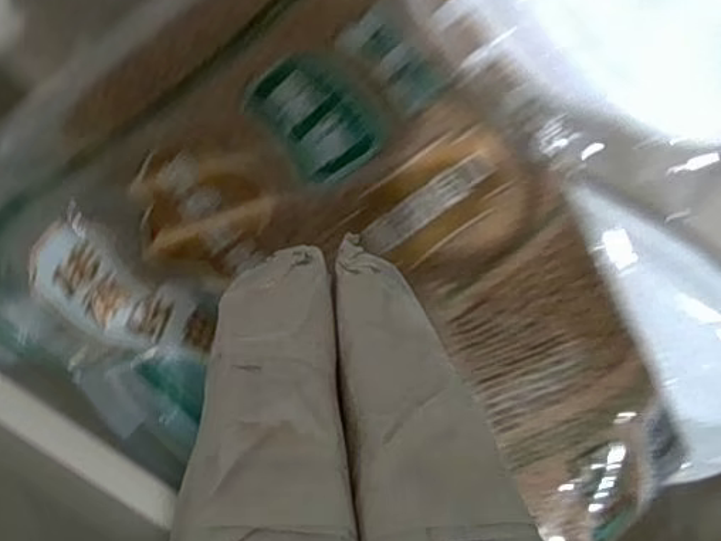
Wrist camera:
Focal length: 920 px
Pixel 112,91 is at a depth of 0.261 meters.
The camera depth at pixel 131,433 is 0.270 meters.
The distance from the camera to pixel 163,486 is 0.278 meters.
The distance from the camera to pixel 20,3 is 0.339 meters.
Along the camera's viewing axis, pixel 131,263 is 0.257 meters out.
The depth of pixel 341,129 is 0.271 meters.
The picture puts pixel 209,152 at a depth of 0.260 meters.
